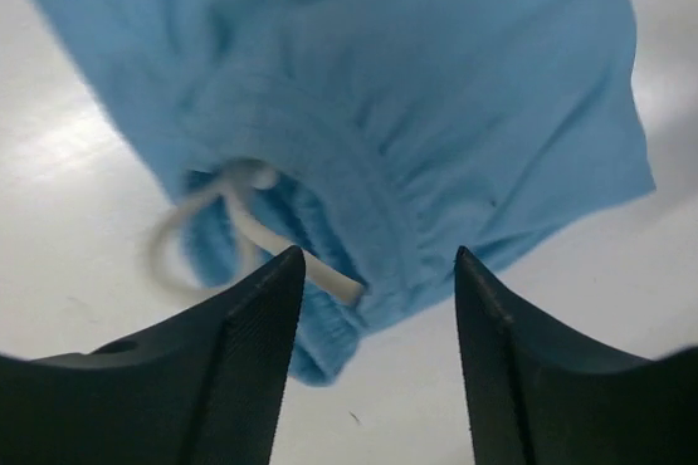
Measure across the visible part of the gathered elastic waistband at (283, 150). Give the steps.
Actual size ≈ 13.6 cm
Edges: (199, 92), (417, 242)
Size in the image = √((417 - 199)² + (242 - 92)²) = 265 px
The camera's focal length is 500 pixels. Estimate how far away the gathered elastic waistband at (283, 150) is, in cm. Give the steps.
Depth = focal length × actual size / size in the image = 500 × 13.6 / 265 = 25.7 cm
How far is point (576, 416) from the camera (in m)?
0.05
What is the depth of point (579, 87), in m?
0.28
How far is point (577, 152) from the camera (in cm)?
29.4
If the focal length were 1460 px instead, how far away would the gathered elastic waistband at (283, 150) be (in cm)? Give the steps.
Depth = focal length × actual size / size in the image = 1460 × 13.6 / 265 = 74.9 cm
